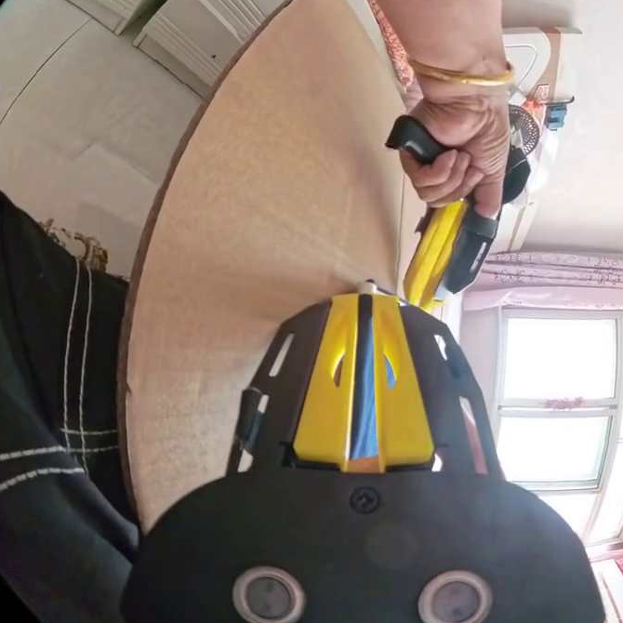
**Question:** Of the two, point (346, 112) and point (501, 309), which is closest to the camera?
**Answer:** Point (346, 112).

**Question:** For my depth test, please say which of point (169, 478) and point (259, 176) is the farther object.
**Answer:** Point (259, 176).

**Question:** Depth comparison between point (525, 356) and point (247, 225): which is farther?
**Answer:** Point (525, 356).

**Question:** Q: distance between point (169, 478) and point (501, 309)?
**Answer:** 521.6 centimeters.

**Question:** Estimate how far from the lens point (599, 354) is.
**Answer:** 287.7 centimeters.

